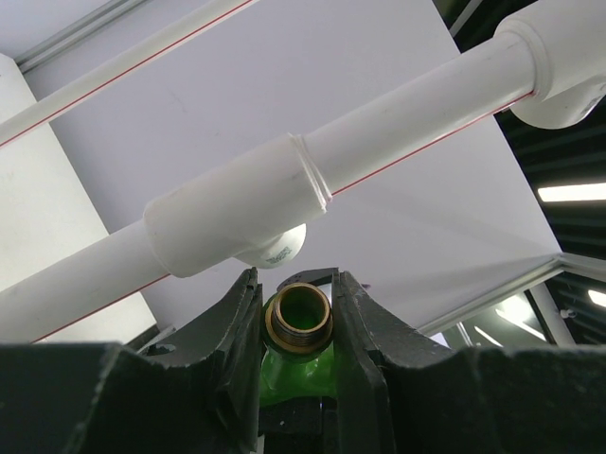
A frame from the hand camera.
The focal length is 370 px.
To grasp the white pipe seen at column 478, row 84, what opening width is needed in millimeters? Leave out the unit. 21
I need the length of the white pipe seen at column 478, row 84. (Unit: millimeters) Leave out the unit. 77
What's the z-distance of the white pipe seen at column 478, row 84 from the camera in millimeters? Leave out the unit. 119
